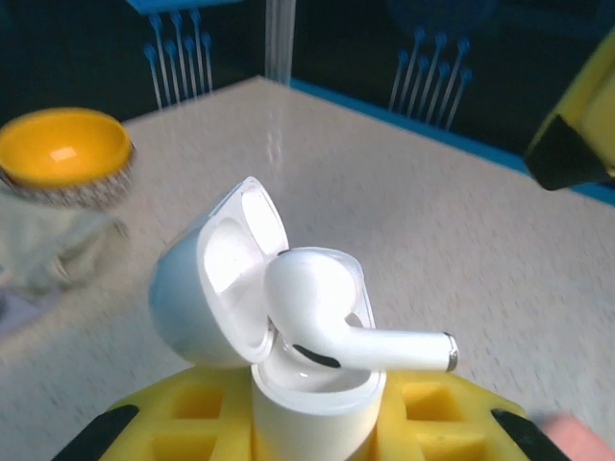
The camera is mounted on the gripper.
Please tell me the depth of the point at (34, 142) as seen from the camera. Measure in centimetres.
36.7 cm
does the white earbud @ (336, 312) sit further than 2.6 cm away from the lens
yep
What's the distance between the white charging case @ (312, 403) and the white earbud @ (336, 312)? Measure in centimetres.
1.3 cm
